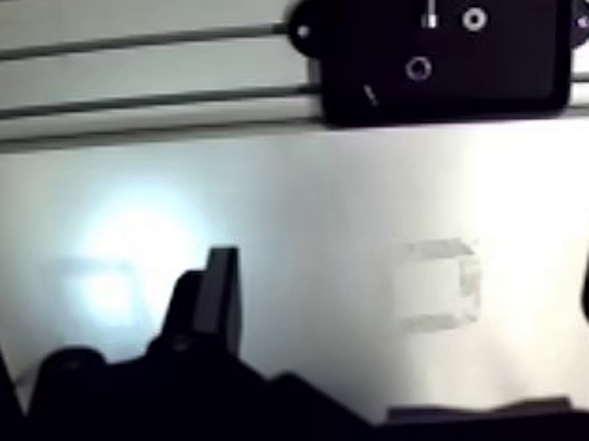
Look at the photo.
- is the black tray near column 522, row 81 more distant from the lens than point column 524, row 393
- No.
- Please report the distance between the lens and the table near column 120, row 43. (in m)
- I'd estimate 0.538 metres.
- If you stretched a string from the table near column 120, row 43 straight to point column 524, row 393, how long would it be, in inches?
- Approximately 20.3 inches.
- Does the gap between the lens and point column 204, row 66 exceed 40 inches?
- No.
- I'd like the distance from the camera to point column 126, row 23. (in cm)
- I'd estimate 52.5 centimetres.
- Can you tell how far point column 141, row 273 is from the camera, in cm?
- Roughly 62.3 centimetres.
